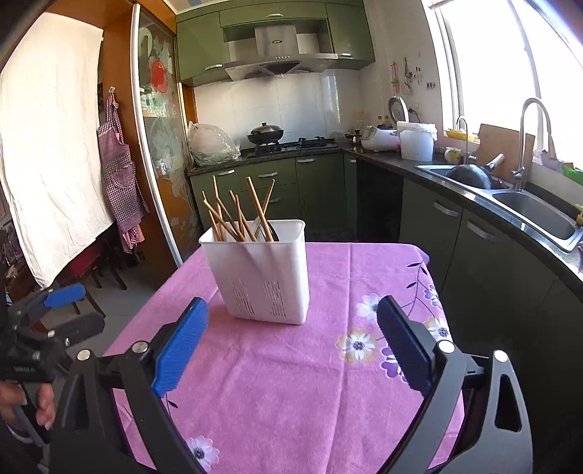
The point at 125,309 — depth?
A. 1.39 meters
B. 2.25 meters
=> A
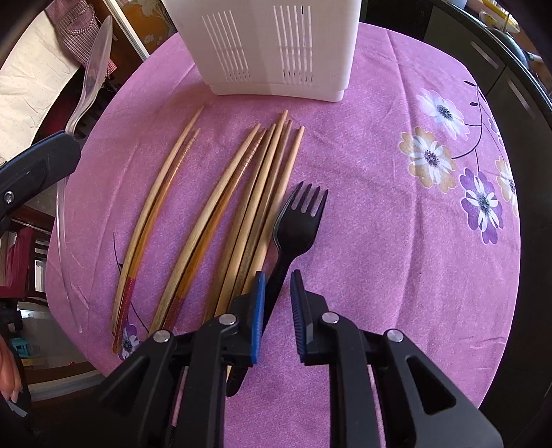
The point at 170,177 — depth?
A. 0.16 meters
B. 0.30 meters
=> A
